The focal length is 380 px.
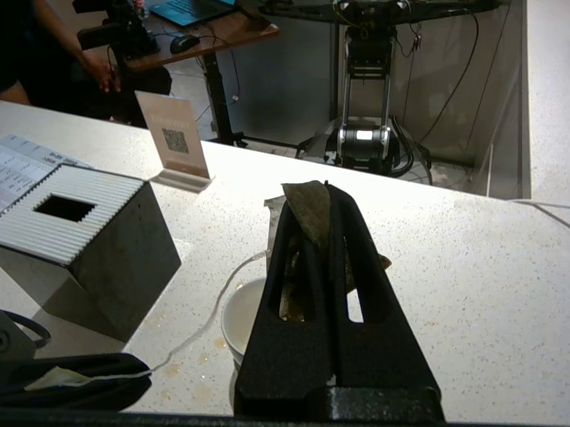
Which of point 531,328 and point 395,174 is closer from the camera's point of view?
point 531,328

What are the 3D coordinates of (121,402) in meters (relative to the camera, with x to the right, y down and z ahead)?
(-0.069, 0.080, 0.159)

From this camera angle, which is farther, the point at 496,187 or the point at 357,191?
the point at 496,187

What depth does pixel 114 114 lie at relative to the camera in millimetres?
1413

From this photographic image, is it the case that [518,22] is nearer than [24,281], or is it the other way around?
[24,281]

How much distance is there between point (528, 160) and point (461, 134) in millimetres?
1138

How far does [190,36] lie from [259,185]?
0.881 m

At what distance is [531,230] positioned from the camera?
1.739 ft

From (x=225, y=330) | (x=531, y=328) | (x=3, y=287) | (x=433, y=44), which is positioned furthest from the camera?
(x=433, y=44)

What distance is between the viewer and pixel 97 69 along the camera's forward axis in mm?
1350

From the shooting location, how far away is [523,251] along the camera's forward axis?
1.660 ft

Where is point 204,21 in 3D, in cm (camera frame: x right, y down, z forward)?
(-29.8, -70.7, 140.3)

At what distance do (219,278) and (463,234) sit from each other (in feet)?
1.144

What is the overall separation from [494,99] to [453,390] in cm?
147.1

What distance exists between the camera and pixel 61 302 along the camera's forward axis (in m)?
0.444

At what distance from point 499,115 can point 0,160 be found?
1.467 metres

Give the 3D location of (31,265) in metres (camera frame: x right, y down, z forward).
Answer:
(-0.266, 0.055, 0.396)

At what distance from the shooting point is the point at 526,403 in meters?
0.373

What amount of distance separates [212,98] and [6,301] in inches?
50.11

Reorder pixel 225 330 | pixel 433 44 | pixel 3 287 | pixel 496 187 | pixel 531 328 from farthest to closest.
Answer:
pixel 433 44 → pixel 496 187 → pixel 3 287 → pixel 531 328 → pixel 225 330

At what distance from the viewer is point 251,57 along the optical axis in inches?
69.64

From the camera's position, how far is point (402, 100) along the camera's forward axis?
169.3cm

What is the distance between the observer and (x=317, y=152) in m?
1.734
